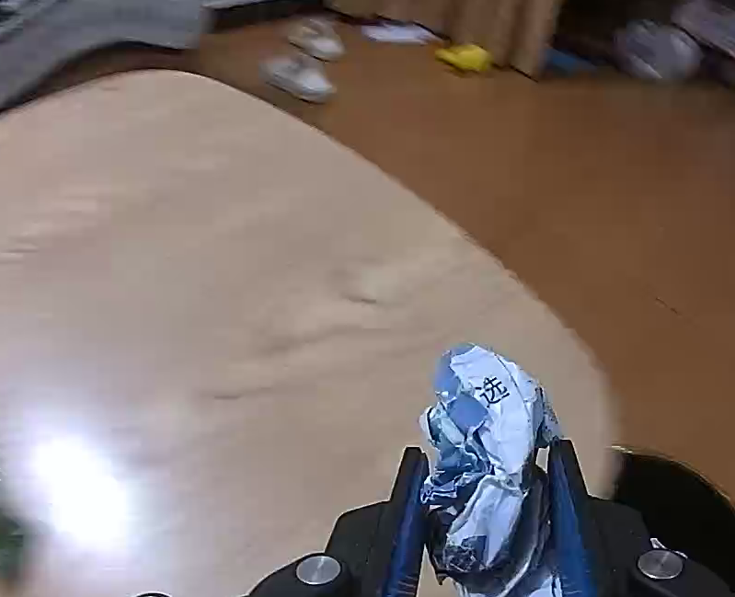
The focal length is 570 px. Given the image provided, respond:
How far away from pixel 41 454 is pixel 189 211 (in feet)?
0.55

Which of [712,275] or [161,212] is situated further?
[712,275]

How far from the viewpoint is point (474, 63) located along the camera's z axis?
1.70 meters

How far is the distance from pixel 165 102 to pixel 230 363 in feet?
0.93

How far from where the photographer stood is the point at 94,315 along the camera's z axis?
10.19 inches

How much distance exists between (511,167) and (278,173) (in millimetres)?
1035

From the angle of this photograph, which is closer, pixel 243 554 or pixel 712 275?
pixel 243 554

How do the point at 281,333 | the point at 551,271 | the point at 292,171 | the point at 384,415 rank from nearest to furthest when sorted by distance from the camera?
the point at 384,415 < the point at 281,333 < the point at 292,171 < the point at 551,271

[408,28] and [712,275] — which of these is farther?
[408,28]

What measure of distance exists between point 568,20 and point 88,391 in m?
2.36

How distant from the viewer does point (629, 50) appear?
199.3cm

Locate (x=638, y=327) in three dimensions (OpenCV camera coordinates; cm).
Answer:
(47.9, 5.1, 92.4)

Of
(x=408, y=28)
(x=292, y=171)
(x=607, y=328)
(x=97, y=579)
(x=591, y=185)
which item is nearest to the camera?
(x=97, y=579)

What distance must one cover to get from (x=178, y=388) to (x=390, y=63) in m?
1.67

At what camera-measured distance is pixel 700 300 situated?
100.0 cm

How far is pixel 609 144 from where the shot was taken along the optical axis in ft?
4.82

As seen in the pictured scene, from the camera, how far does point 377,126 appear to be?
1370mm

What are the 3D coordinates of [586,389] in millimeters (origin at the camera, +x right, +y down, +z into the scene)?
(101, 42, 246)

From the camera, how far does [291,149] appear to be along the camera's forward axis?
37.8cm

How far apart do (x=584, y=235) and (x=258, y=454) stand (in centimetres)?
104.6

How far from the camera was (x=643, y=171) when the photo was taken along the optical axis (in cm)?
137.3

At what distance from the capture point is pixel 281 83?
1483 mm

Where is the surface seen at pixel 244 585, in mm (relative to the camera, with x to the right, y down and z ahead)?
(-46, 97, 175)
